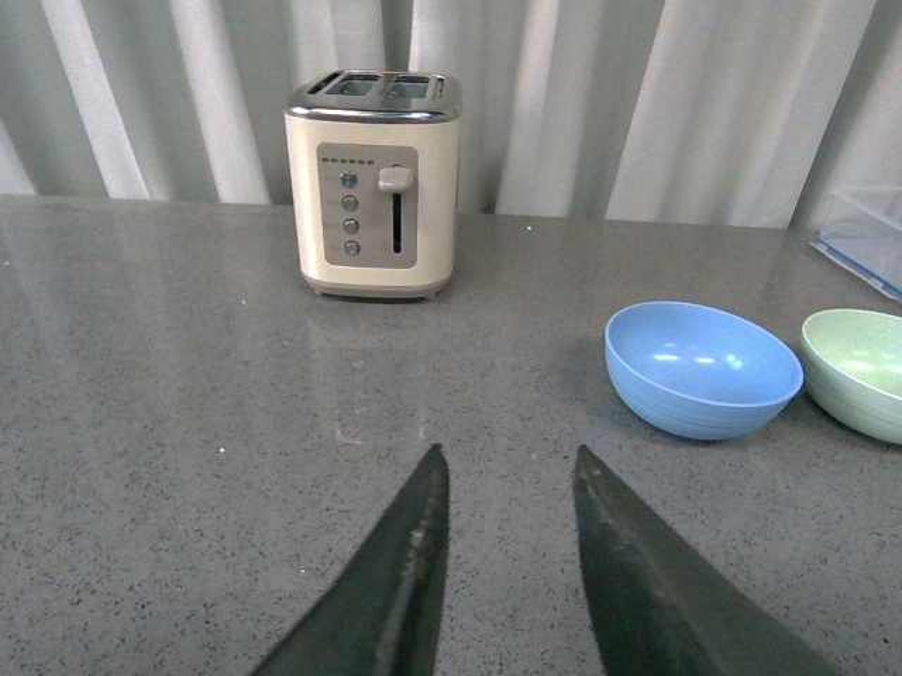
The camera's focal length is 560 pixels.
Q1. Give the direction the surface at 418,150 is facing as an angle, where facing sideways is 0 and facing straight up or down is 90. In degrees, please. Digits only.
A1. 1

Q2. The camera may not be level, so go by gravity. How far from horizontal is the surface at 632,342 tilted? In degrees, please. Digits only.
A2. 65

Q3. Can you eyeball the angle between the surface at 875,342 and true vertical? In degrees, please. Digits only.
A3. 29

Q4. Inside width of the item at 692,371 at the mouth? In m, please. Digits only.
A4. 0.128

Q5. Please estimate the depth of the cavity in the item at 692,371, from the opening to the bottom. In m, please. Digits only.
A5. 0.047

